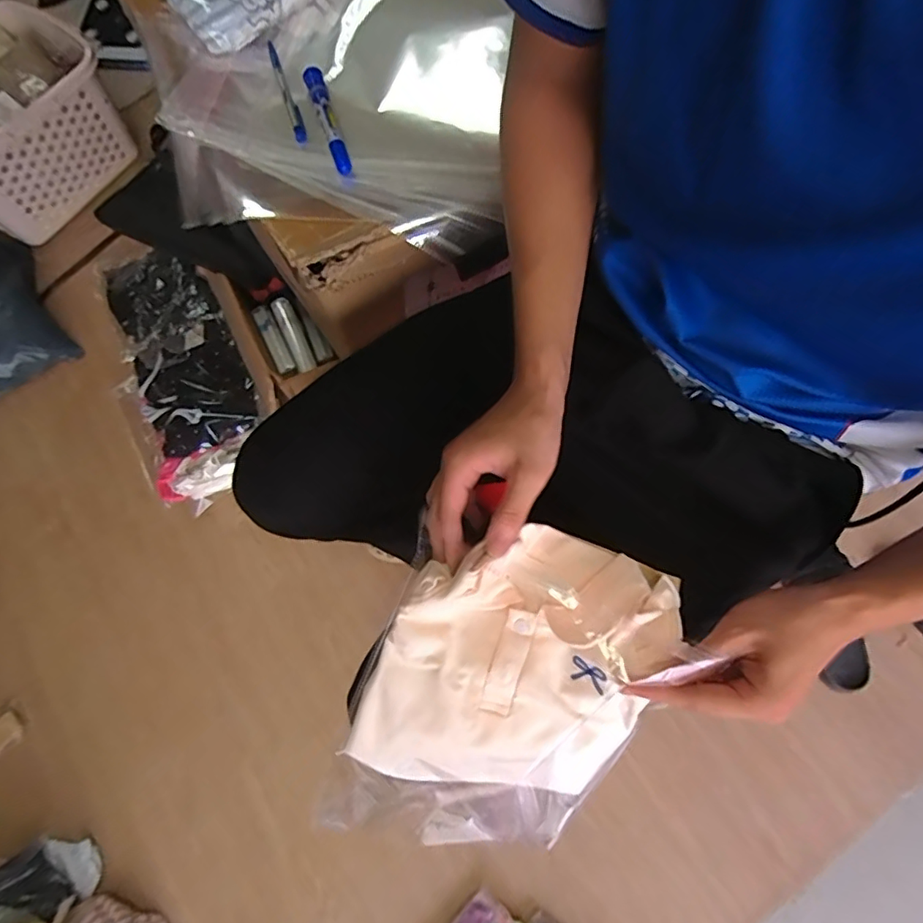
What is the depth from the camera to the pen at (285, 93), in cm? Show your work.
Opposite edges: (270, 41), (304, 144)
Actual size parallel to the image plane ~ 11.7 cm
Size in pixels = sqrt((304 - 270)**2 + (144 - 41)**2) = 108 px
Focal length ~ 540 px
Distance = focal length * actual size / size in pixels = 540 * 11.7 / 108 = 58.5 cm
